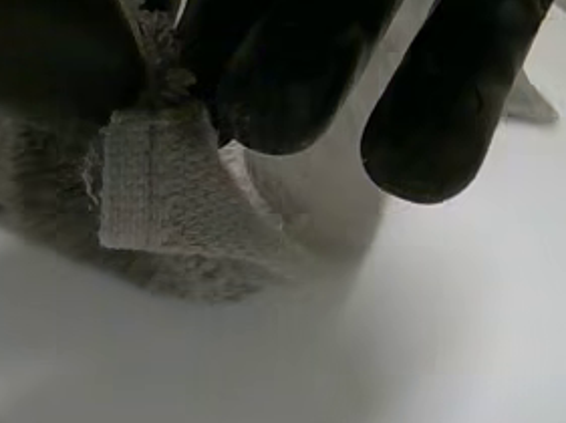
Is the separation between point (550, 109) and the camera under 600 mm? Answer: Yes.
Which is the more distant of point (474, 347) and point (83, 309)? Answer: point (474, 347)
In this picture, how far from the camera is point (371, 272)? Answer: I'd estimate 201 mm.
closer to camera: point (180, 276) or point (538, 313)? Answer: That would be point (180, 276).
What distance is point (137, 351) from the camera at? Answer: That's 145 mm.
what's the real distance point (137, 351) to point (180, 276) Answer: That's roughly 23 mm.
